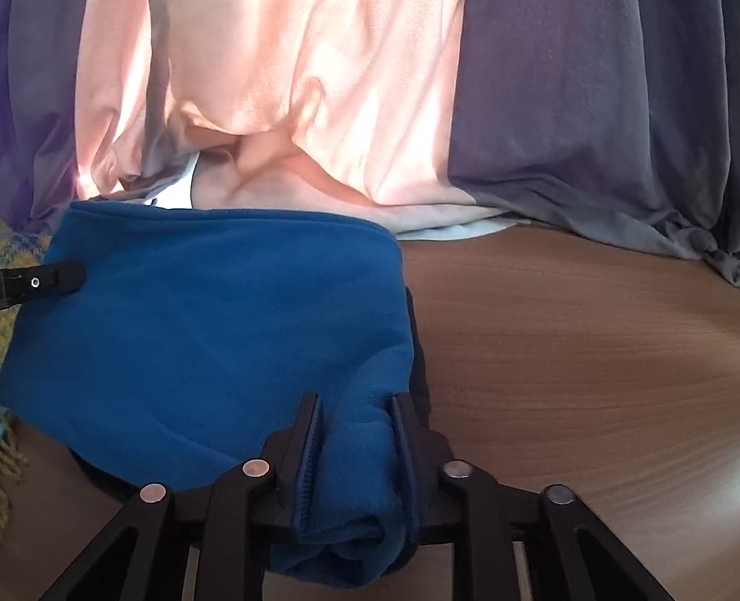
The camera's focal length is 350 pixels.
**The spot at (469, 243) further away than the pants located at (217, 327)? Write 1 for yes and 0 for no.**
1

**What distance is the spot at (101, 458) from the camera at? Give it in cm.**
9.5 cm

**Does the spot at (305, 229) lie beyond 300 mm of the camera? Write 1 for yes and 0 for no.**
0

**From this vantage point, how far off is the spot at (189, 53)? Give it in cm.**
21.2 cm

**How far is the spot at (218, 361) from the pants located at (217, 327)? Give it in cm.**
1.7 cm

